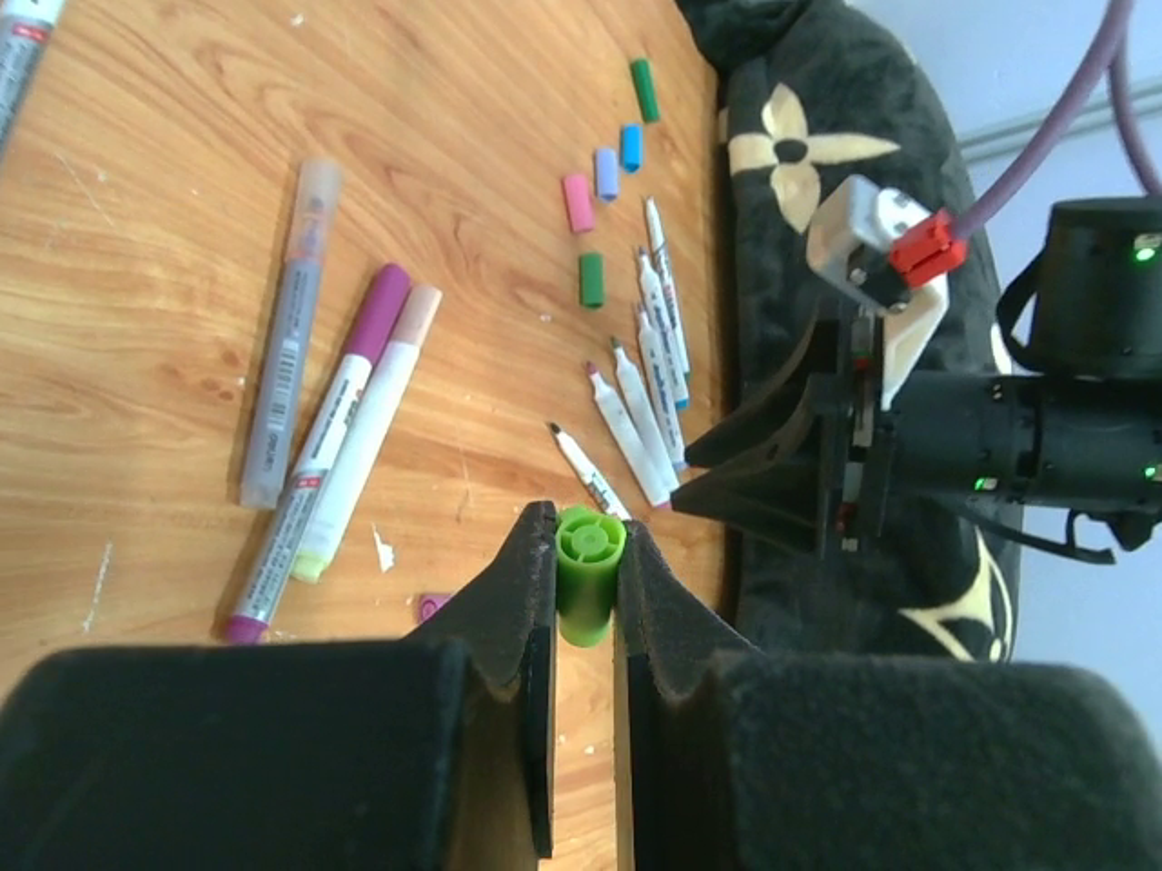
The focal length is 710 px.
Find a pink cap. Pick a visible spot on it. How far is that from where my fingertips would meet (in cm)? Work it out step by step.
Where the fingertips would meet: pixel (588, 530), depth ~ 14.9 cm
Pink cap: pixel (578, 200), depth ~ 39.4 cm
Ahead = object depth - fingertip depth = 39.4 - 14.9 = 24.5 cm
Right of the fingertips ~ -0.7 cm
Down from the fingertips ~ -15.3 cm
Total distance = sqrt(ahead**2 + right**2 + down**2) = sqrt(24.5**2 + (-0.7)**2 + (-15.3)**2) = 28.9 cm
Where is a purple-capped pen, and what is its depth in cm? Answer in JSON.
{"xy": [382, 307], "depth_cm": 25.4}
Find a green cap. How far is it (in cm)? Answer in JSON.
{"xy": [590, 539], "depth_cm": 12.6}
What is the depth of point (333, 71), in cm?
25.9
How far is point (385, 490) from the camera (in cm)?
25.8
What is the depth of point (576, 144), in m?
0.41
